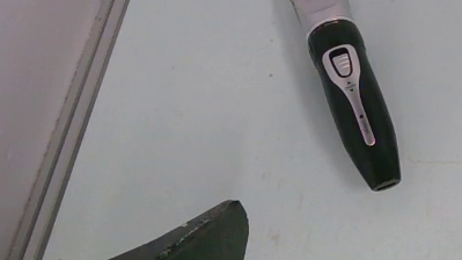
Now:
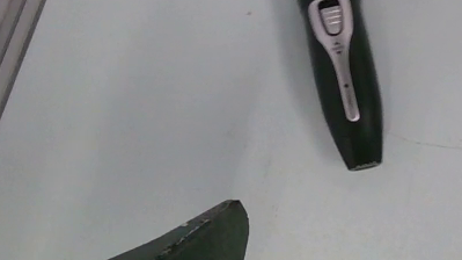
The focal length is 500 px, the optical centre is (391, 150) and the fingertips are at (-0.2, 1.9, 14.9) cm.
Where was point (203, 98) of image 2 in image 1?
[237, 148]
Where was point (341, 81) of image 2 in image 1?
[356, 113]
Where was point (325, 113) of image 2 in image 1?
[345, 143]
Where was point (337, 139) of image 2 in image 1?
[358, 164]
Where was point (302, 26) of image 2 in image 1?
[317, 75]
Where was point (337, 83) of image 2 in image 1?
[353, 115]
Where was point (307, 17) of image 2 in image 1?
[321, 66]
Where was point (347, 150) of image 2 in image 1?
[368, 172]
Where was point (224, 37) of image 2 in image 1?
[250, 97]
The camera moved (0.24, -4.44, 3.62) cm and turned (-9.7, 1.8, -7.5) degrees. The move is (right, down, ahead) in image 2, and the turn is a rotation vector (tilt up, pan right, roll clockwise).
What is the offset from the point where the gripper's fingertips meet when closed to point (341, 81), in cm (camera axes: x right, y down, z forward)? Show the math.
In image 1: (356, 113)
Lens distortion: small
With the camera's turn undone = (356, 113) rotated by (9.7, -1.8, 7.5) degrees = (350, 20)
Shift in y = 20 - 81 = -61 px
Pixels from centre = 20 - 150 = -130 px
Depth = (focal length * move down - pixels from centre * move ahead) / shift = (500 * (-4.44) - (-130) * 3.62) / (-61) = (-2220 - (-470.6)) / (-61) = -1749.4 / (-61) = 28.7 cm
Right of the camera = (x - centre x) * depth / focal length = (341 - 391) * 28.7 / 500 = -2.9 cm
Down from the camera = (y - centre y) * depth / focal length = (81 - 150) * 28.7 / 500 = -4.0 cm
From the fingertips = (right, down, depth) - fingertips = (-2.9, -4.0, 28.7) - (-0.2, 1.9, 14.9) = (-2.7, -5.9, 13.8) cm
Would closing now pinch that exact spot? no
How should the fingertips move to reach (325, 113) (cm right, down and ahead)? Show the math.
In image 1: (345, 143)
Lens distortion: small
With the camera's turn undone = (345, 143) rotated by (9.7, -1.8, 7.5) degrees = (335, 50)
Shift in y = 50 - 113 = -63 px
Pixels from centre = 50 - 150 = -100 px
Depth = (focal length * move down - pixels from centre * move ahead) / shift = (500 * (-4.44) - (-100) * 3.62) / (-63) = (-2220 - (-362)) / (-63) = -1858 / (-63) = 29.5 cm
Right of the camera = (x - centre x) * depth / focal length = (325 - 391) * 29.5 / 500 = -3.9 cm
Down from the camera = (y - centre y) * depth / focal length = (113 - 150) * 29.5 / 500 = -2.2 cm
From the fingertips = (right, down, depth) - fingertips = (-3.9, -2.2, 29.5) - (-0.2, 1.9, 14.9) = (-3.7, -4.1, 14.6) cm
Would closing now pinch that exact spot? no
